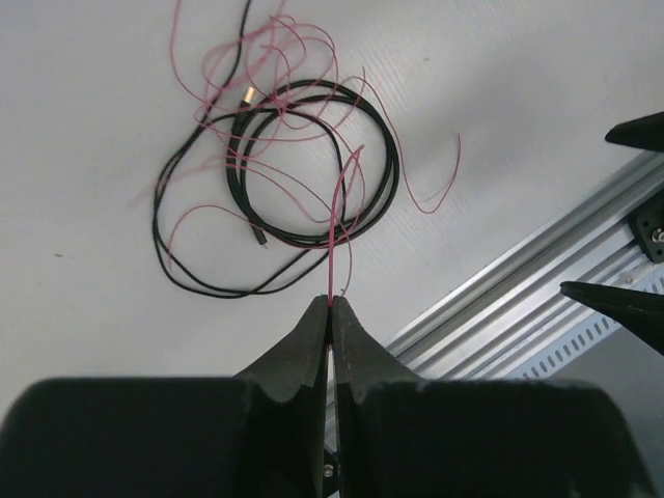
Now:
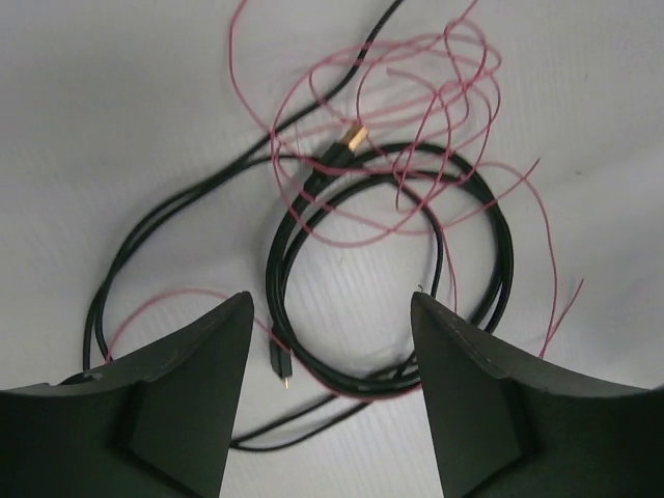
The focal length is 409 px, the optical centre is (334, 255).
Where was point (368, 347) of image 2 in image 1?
[314, 216]
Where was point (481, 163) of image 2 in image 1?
[344, 80]
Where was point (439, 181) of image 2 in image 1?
[316, 100]
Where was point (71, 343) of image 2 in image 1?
[151, 251]
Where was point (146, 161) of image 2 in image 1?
[151, 146]
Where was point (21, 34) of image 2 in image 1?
[77, 106]
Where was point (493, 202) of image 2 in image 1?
[357, 101]
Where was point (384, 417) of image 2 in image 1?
[343, 259]
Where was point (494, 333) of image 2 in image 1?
[402, 186]
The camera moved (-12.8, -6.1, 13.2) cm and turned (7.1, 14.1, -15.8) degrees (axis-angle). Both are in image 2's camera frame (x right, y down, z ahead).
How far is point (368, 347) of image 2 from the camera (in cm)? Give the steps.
Match in image 1: (314, 216)
Lens distortion: small
Without the rotation = (314, 216) rotated by (-7.1, -14.1, 15.8) degrees = (216, 248)
Disparity in x = 216 - 368 = -152 px
Pixels from centre = 216 - 334 = -118 px
Depth = (focal length * move right - pixels from centre * move ahead) / disparity = (409 * (-12.8) - (-118) * 13.2) / (-152) = (-5235.2 - (-1557.6)) / (-152) = -3677.6 / (-152) = 24.2 cm
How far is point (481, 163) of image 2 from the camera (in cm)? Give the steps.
Match in image 1: (344, 80)
Lens distortion: small
Without the rotation = (344, 80) rotated by (-7.1, -14.1, 15.8) degrees = (284, 131)
Disparity in x = 284 - 481 = -197 px
Pixels from centre = 284 - 334 = -50 px
Depth = (focal length * move right - pixels from centre * move ahead) / disparity = (409 * (-12.8) - (-50) * 13.2) / (-197) = (-5235.2 - (-660)) / (-197) = -4575.2 / (-197) = 23.2 cm
